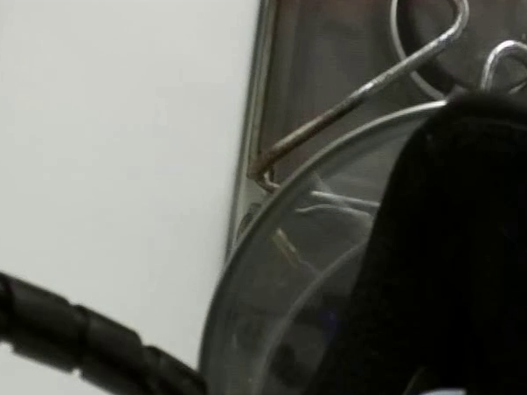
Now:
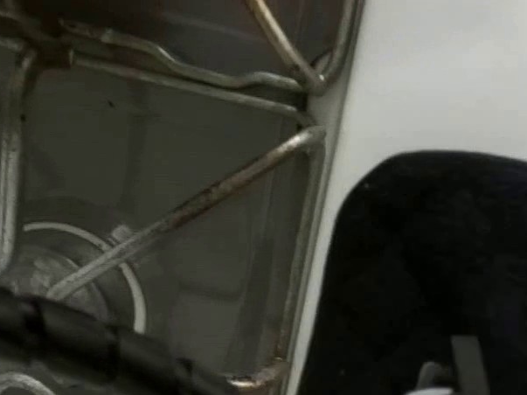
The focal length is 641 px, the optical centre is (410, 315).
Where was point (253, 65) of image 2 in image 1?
out of view
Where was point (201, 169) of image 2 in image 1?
out of view
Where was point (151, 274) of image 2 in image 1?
out of view
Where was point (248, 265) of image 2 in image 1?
out of view
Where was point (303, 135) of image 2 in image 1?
out of view
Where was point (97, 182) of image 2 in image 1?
out of view
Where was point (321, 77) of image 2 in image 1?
out of view
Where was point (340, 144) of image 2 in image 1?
out of view
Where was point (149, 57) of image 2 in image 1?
out of view
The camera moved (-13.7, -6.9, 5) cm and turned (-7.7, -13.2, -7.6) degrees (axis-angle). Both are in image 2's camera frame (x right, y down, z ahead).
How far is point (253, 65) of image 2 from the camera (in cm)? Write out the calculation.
Same point in image 1: out of view, so can't triangulate
Depth by eye ≈ 26.6 cm
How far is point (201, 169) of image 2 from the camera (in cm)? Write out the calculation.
Same point in image 1: out of view, so can't triangulate
Depth by eye ≈ 27.6 cm
